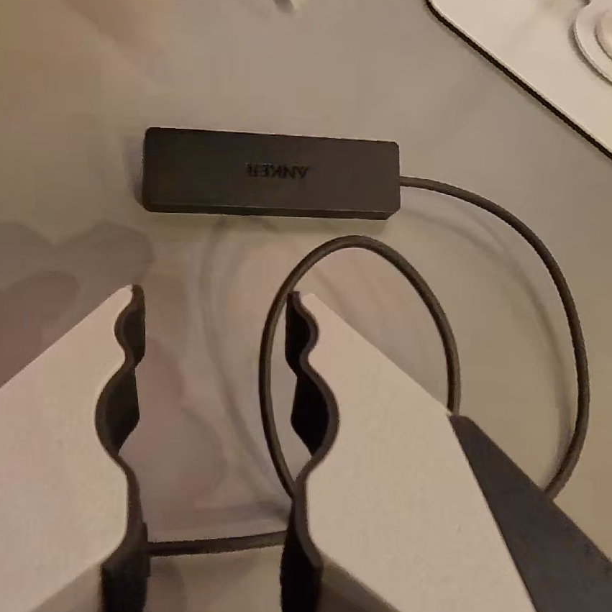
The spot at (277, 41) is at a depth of 31 centimetres.
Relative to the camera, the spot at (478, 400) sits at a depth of 23 centimetres.
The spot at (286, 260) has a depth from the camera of 24 centimetres.
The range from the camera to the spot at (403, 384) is 10 centimetres.
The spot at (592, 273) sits 29 centimetres from the camera.
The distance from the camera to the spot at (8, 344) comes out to 19 centimetres.
